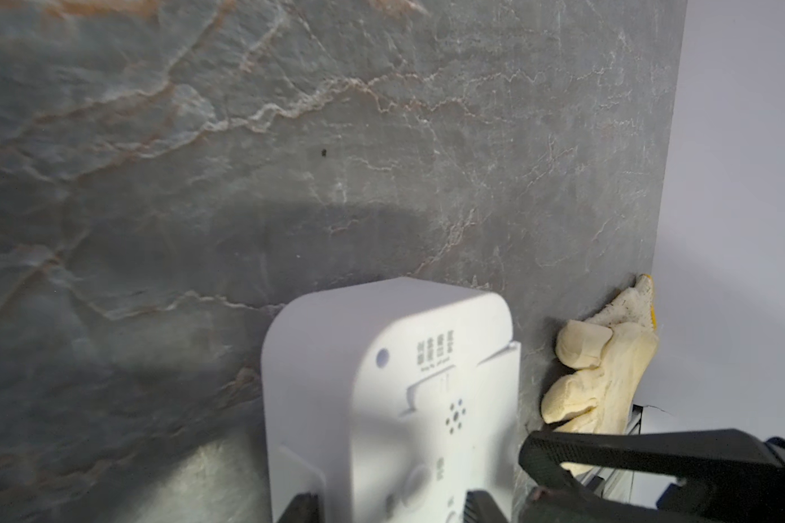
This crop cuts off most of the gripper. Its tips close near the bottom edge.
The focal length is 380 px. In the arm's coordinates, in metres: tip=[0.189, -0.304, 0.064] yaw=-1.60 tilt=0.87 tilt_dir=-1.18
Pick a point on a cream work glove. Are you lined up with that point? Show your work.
Cream work glove: at (600, 359)
Spot straight below the gripper: (383, 514)
Error right in the image ≈ 0.295 m
Error up in the image ≈ -0.033 m (as if seen from straight overhead; perspective puts the point's pixel above the landing spot)
Image right, in the arm's axes = (cos(yaw), sin(yaw)) = (cos(-1.60), sin(-1.60)) = (-0.029, -1.000)
Image up, in the arm's axes = (-sin(yaw), cos(yaw)) = (1.000, -0.029)
Move = error right · image right + error up · image up = 0.295 · (-0.029, -1.000) + (-0.033) · (1.000, -0.029) = (-0.042, -0.294) m
New position = tip + move = (0.189, -0.304) + (-0.042, -0.294) = (0.147, -0.598) m
Length of the move = √((-0.042)² + (-0.294)²) = 0.297 m
Lined up (within 0.02 m)? 0.297 ≥ 0.02, so no
